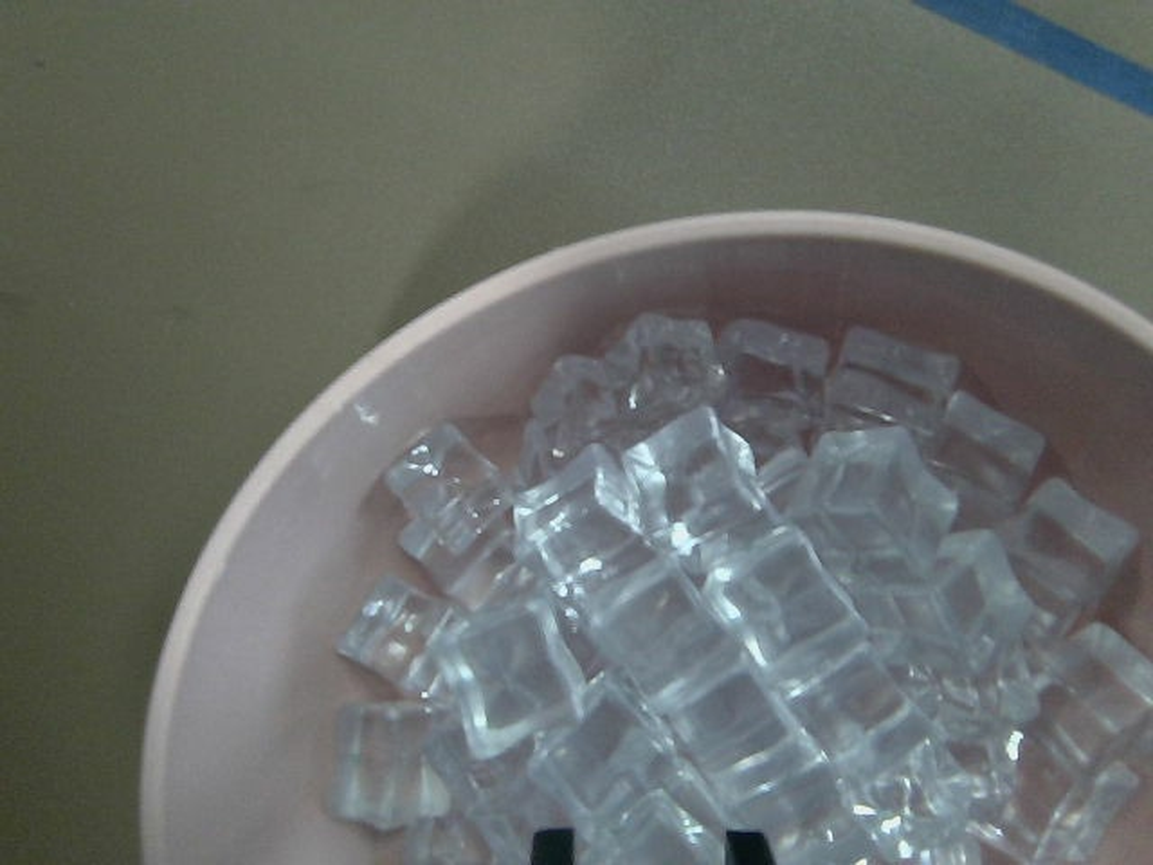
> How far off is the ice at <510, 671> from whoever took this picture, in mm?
167 millimeters.
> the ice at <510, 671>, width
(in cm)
2.4 centimeters.
